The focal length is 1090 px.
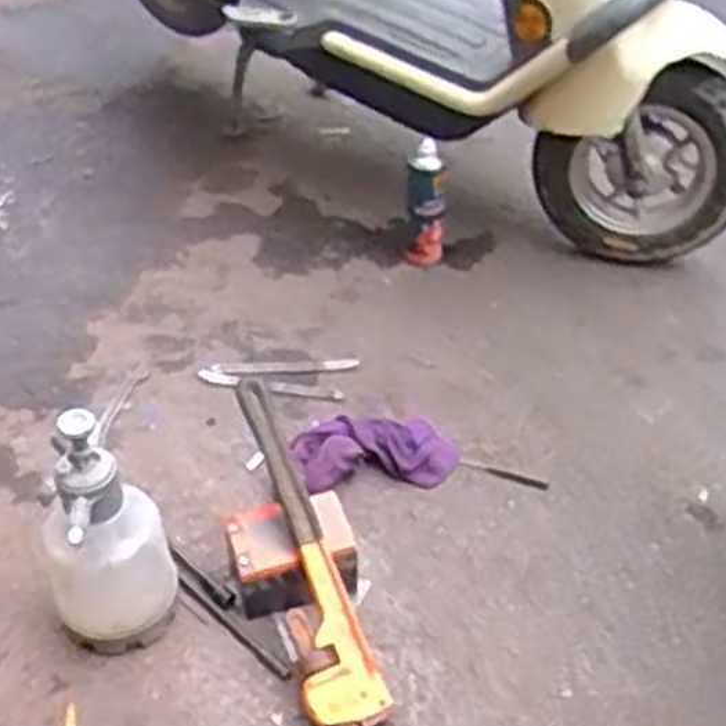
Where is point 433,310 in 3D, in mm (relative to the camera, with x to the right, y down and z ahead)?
(115, -84, 1827)

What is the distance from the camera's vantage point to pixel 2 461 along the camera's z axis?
5.069ft

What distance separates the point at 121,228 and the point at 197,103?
0.376 meters

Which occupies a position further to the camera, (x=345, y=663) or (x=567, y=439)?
(x=567, y=439)

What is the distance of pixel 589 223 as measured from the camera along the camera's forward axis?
1861mm

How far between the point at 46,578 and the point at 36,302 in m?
0.609

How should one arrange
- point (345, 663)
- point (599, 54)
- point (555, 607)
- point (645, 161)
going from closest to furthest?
point (345, 663)
point (555, 607)
point (599, 54)
point (645, 161)

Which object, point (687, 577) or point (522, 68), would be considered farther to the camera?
point (522, 68)

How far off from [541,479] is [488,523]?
10.7 centimetres

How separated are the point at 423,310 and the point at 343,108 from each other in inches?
19.09

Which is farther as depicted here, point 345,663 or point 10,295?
point 10,295

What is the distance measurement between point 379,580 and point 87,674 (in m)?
0.391

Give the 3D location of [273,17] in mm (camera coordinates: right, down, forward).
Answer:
(-150, -565, 1833)

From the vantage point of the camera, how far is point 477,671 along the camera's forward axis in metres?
1.318

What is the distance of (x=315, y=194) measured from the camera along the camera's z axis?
200.7 centimetres

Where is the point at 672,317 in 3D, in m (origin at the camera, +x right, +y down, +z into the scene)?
(0.489, -0.069, 1.768)

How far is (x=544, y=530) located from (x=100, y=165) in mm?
1147

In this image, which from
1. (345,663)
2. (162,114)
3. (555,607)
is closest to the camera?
(345,663)

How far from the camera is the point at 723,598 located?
4.619 feet

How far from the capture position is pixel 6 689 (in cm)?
126.7

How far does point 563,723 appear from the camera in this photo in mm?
1268

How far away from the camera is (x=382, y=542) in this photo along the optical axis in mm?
1456

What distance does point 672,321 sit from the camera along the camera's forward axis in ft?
5.738
